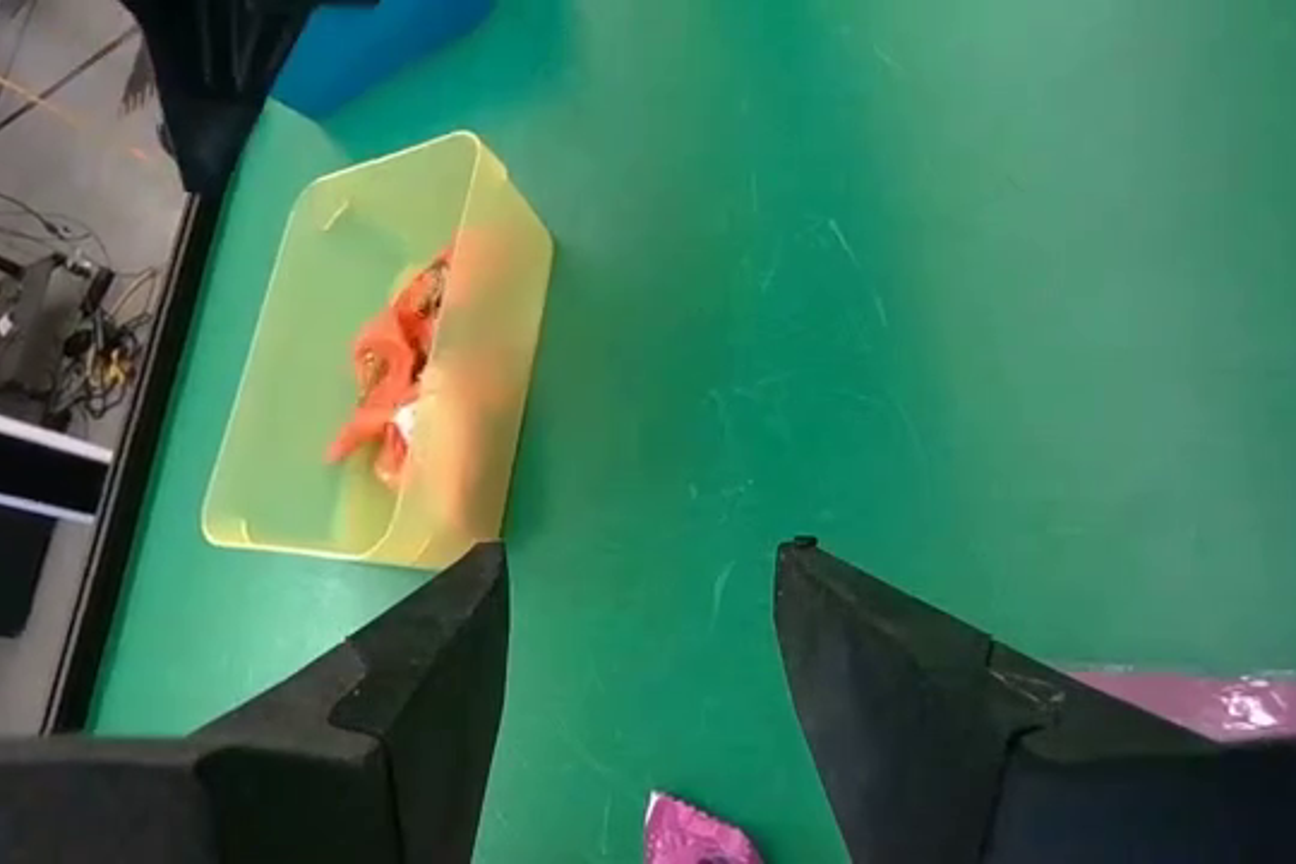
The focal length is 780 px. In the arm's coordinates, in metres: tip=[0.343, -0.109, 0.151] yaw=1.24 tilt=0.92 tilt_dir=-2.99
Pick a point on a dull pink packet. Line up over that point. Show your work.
Dull pink packet: at (692, 826)
Going straight down, the gripper lands at: (878, 691)
Offset right in the picture ≈ -0.061 m
Offset up in the picture ≈ -0.037 m
Picture right, in the arm's axes = (cos(yaw), sin(yaw)) = (cos(1.24), sin(1.24)) = (0.325, 0.946)
Picture up, in the arm's axes = (-sin(yaw), cos(yaw)) = (-0.946, 0.325)
Move = offset right · picture right + offset up · picture up = -0.061 · (0.325, 0.946) + (-0.037) · (-0.946, 0.325) = (0.015, -0.070) m
Goal = tip + move = (0.343, -0.109) + (0.015, -0.070) = (0.358, -0.179) m
Length of the move = √(0.015² + (-0.070)²) = 0.072 m
Lined up before the move (within 0.02 m)? 0.072 ≥ 0.02, so no
